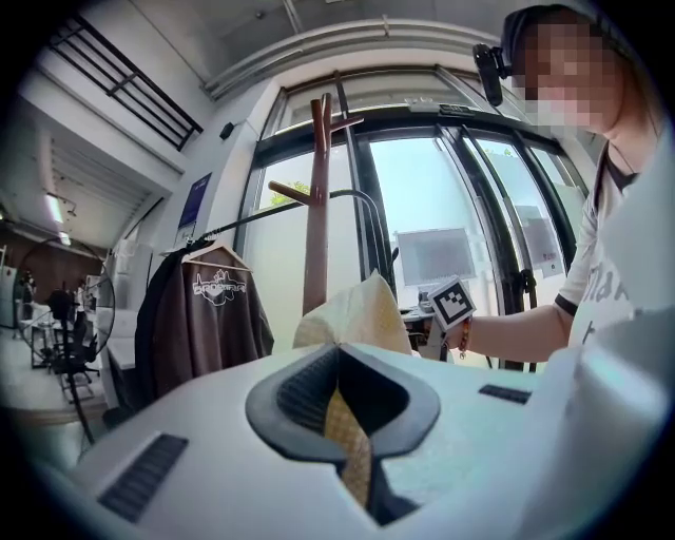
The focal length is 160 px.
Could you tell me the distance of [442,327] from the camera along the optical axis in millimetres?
233

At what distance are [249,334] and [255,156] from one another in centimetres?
159.3

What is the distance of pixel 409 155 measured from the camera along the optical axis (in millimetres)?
1007

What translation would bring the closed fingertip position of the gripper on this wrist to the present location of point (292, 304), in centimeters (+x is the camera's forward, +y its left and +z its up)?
(88.0, 27.9, -18.7)

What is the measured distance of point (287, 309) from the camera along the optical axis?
0.992 meters

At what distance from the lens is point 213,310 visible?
58.2cm

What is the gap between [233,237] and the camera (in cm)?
109.0

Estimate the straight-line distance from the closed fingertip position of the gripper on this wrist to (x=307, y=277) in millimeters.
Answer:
123

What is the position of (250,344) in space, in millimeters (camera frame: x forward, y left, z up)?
(717, 433, -399)

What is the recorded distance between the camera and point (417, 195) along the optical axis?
3.032 ft

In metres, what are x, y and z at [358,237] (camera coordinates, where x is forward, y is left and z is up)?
(0.865, -0.127, 0.161)

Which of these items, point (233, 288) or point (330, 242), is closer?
point (233, 288)

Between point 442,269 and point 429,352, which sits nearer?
point 429,352

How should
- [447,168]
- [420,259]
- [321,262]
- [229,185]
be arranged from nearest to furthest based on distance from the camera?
1. [321,262]
2. [420,259]
3. [447,168]
4. [229,185]

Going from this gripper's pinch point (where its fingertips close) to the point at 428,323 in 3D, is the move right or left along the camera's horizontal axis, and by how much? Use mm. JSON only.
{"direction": "right", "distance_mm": 159}

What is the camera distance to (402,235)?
886 millimetres

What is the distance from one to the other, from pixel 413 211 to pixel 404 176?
29.4cm

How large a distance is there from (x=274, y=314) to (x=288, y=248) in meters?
0.465

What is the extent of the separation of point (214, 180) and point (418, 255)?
1.519 meters

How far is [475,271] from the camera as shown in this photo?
739 mm

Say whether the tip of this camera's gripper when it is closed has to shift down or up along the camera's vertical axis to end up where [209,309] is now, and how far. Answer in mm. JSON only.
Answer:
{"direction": "down", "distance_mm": 126}

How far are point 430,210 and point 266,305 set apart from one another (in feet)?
4.097

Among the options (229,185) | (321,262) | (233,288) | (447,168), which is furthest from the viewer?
(229,185)

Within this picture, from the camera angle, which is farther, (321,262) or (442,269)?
(442,269)

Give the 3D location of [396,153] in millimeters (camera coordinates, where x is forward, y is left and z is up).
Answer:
(1037, -472, 879)

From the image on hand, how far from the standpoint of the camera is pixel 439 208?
0.872m

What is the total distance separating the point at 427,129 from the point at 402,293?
1.405m
